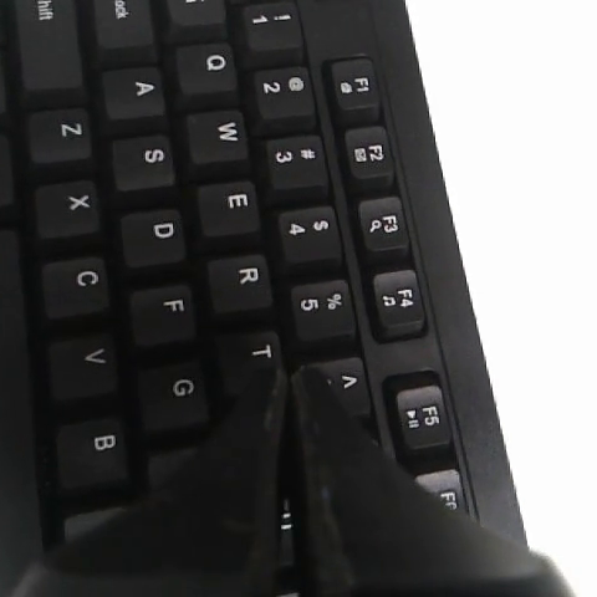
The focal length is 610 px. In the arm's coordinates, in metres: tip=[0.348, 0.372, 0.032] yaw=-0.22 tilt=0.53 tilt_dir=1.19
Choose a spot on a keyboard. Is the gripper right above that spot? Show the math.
Keyboard: at (152, 202)
Spot straight below the gripper: (275, 435)
Offset right in the image ≈ -0.032 m
Offset up in the image ≈ 0.055 m
Image right, in the arm's axes = (cos(yaw), sin(yaw)) = (cos(-0.22), sin(-0.22)) = (0.976, -0.218)
Image up, in the arm's axes = (-sin(yaw), cos(yaw)) = (0.218, 0.976)
Move = offset right × image right + offset up × image up = -0.032 × (0.976, -0.218) + 0.055 × (0.218, 0.976) = (-0.019, 0.061) m
Target = tip + move = (0.348, 0.372) + (-0.019, 0.061) = (0.329, 0.433) m
Length of the move = √((-0.019)² + 0.061²) = 0.064 m
Lined up (within 0.02 m)? 0.064 ≥ 0.02, so no
